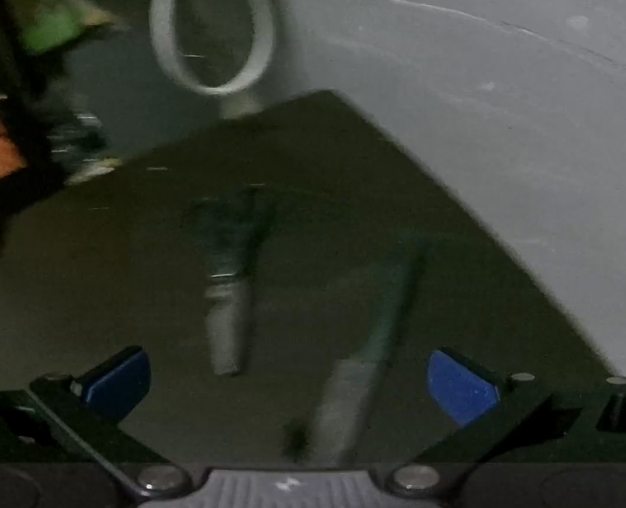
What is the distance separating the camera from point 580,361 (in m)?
0.196

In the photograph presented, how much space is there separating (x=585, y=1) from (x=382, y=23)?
0.227m

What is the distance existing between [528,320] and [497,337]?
0.070 feet

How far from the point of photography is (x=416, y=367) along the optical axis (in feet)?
0.739

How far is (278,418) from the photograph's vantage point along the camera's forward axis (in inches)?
8.73

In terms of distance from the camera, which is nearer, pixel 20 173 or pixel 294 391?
pixel 294 391

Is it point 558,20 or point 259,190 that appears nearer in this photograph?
point 558,20

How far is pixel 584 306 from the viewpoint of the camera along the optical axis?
21.3cm

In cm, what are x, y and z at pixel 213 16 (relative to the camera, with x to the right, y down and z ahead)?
(-17.3, -42.3, 68.7)

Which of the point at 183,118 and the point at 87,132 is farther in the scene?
the point at 87,132

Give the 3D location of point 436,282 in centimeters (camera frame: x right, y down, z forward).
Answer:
(7.7, 1.8, 26.6)

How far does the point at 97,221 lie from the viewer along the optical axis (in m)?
0.442

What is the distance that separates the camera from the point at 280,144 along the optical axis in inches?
18.17

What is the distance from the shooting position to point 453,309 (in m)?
0.246

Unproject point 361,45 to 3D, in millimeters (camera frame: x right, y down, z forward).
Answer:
(50, -208, 402)

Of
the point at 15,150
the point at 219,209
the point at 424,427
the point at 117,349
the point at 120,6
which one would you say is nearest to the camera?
the point at 424,427

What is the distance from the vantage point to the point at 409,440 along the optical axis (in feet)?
0.639

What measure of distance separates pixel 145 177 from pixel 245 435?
1.217ft

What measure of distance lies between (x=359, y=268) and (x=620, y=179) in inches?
6.97

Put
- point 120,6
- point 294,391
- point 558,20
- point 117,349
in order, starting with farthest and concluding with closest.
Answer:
point 120,6 → point 117,349 → point 294,391 → point 558,20

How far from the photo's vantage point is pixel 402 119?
0.383 m

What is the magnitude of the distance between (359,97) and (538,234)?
299 mm

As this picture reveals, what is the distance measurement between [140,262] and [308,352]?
190 mm
